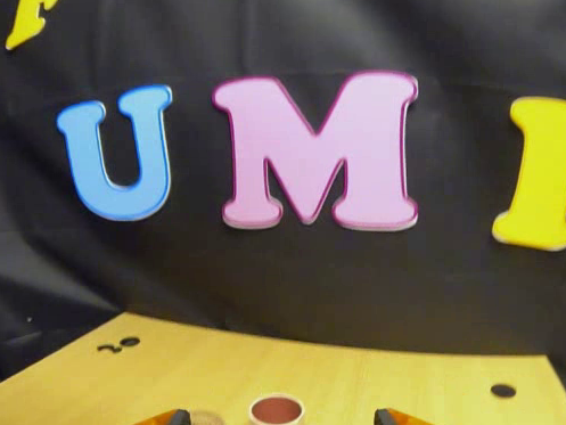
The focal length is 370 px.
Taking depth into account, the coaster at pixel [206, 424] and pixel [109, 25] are 917 mm apart.
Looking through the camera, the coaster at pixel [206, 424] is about 492 mm away.
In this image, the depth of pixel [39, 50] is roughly 689 mm.
